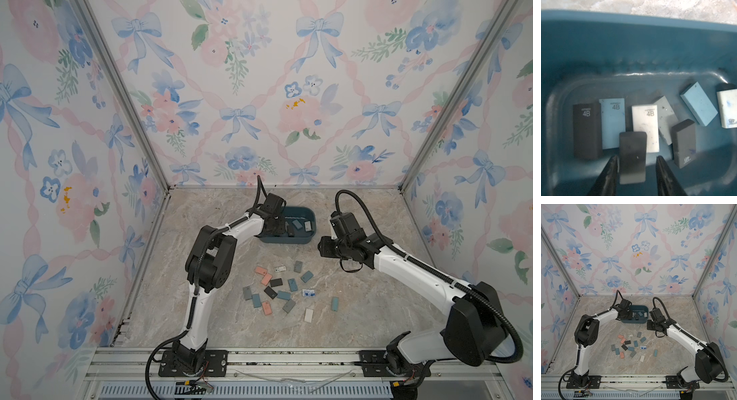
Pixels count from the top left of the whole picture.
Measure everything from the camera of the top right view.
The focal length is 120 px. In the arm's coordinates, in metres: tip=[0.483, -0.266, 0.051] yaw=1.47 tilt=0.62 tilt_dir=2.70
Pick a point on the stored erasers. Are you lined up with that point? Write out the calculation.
Stored erasers: at (646, 127)
Spot straight below the gripper: (635, 156)
Gap right in the image ≈ 0.011 m
Gap up in the image ≈ 0.022 m
Image right, in the arm's axes = (cos(yaw), sin(yaw)) = (cos(1.47), sin(1.47)) = (0.101, 0.995)
Image up, in the arm's axes = (-sin(yaw), cos(yaw)) = (-0.995, 0.101)
Move = gap right × image right + gap up × image up = 0.011 × (0.101, 0.995) + 0.022 × (-0.995, 0.101) = (-0.021, 0.013) m
Goal = tip + move = (0.483, -0.266) + (-0.021, 0.013) = (0.462, -0.253) m
Length of the move = √((-0.021)² + 0.013²) = 0.025 m
Lined up (within 0.02 m)? 0.025 ≥ 0.02, so no
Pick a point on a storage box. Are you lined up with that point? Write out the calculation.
Storage box: at (635, 43)
Spot straight below the gripper: (635, 156)
Gap right in the image ≈ -0.006 m
Gap up in the image ≈ 0.082 m
Image right, in the arm's axes = (cos(yaw), sin(yaw)) = (cos(1.47), sin(1.47)) = (0.101, 0.995)
Image up, in the arm's axes = (-sin(yaw), cos(yaw)) = (-0.995, 0.101)
Move = gap right × image right + gap up × image up = -0.006 × (0.101, 0.995) + 0.082 × (-0.995, 0.101) = (-0.082, 0.002) m
Goal = tip + move = (0.483, -0.266) + (-0.082, 0.002) = (0.401, -0.264) m
Length of the move = √((-0.082)² + 0.002²) = 0.082 m
Lined up (within 0.02 m)? 0.082 ≥ 0.02, so no
